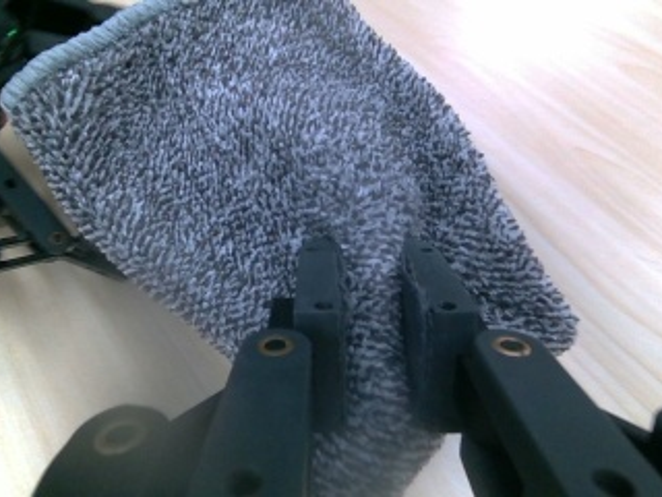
the grey cloth at [272, 174] distance from the surface at [259, 187]	5 millimetres
3D dist the surface at [636, 419] to the surface at [329, 193]	157 millimetres
the grey cloth at [272, 174] distance from lens	108 millimetres
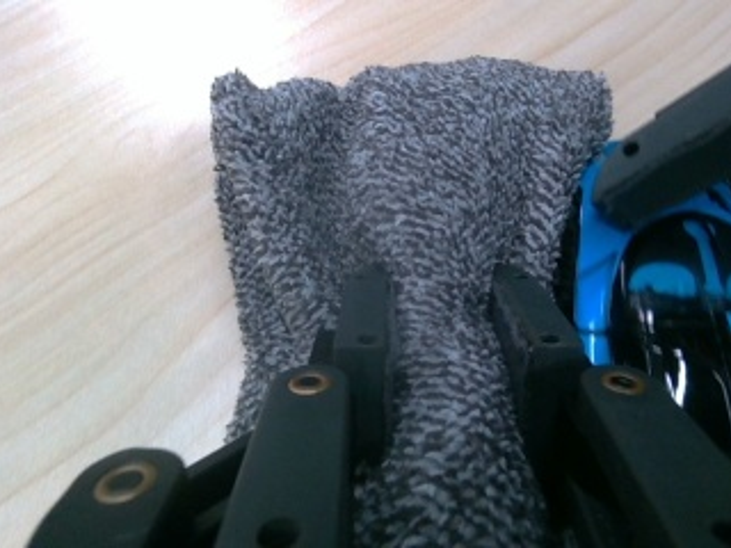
the surface at [165, 412] distance from the car at [729, 309]	119 millimetres
3D dist the surface at [629, 218] to the surface at [284, 174]	73 millimetres
the car at [729, 309] distance from lens	91 millimetres
